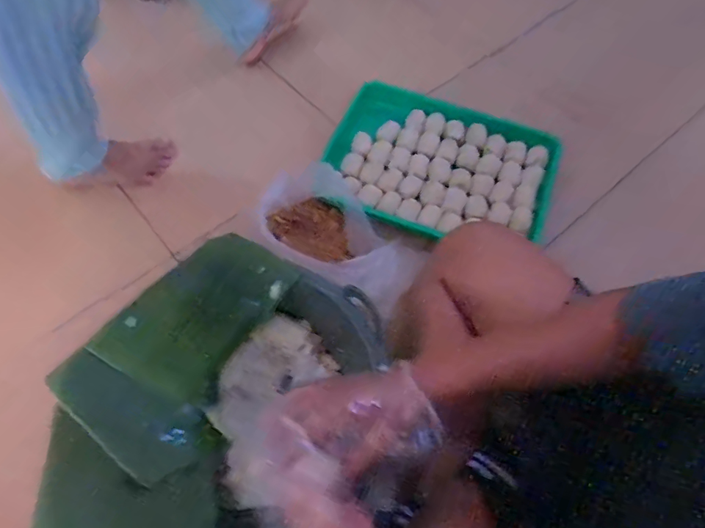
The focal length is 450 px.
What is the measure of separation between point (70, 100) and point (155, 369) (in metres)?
0.395

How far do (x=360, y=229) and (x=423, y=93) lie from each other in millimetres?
313

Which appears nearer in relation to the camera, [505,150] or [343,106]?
[505,150]

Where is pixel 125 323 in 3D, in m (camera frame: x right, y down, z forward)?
(-0.284, 0.075, 0.569)

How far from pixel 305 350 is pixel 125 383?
236 millimetres

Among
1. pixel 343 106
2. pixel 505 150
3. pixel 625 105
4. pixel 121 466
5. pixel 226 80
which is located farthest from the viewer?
pixel 226 80

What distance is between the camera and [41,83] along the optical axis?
1.963ft

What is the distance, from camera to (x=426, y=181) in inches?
32.33

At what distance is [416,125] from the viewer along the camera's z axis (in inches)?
35.11

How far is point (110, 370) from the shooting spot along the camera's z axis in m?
0.548

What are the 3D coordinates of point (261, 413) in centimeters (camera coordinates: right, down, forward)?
(-12.8, 21.2, 64.1)

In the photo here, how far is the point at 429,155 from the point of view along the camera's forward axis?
33.45 inches

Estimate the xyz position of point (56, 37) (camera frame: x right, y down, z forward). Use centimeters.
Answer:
(-36.4, -27.8, 55.9)

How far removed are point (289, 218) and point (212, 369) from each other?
0.290m

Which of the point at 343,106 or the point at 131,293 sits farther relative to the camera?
the point at 343,106

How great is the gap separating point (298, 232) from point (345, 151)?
0.184 metres

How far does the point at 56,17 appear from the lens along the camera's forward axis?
541 mm

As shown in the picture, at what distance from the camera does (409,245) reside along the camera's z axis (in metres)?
0.767

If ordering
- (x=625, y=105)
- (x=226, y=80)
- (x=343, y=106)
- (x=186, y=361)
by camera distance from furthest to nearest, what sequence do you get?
(x=226, y=80) > (x=343, y=106) > (x=625, y=105) > (x=186, y=361)

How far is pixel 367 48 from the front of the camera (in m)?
0.843

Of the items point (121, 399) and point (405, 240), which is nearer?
point (121, 399)

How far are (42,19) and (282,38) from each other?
19.23 inches

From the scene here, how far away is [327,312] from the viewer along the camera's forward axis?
2.213 ft
